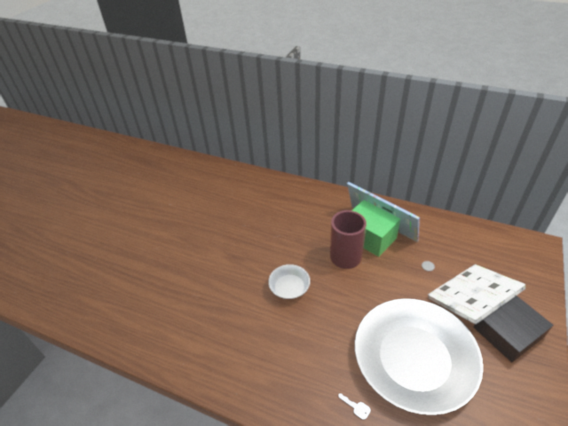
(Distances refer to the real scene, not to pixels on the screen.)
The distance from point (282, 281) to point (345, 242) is 142 millimeters.
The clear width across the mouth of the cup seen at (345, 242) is 56 millimeters.
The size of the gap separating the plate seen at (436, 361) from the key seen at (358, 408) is 28 millimeters.
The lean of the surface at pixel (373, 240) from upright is 0 degrees.
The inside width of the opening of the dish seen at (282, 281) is 73 millimeters.
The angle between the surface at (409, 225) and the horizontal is 73 degrees.
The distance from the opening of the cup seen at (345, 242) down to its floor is 89 millimeters.
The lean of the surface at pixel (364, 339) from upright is 60 degrees.
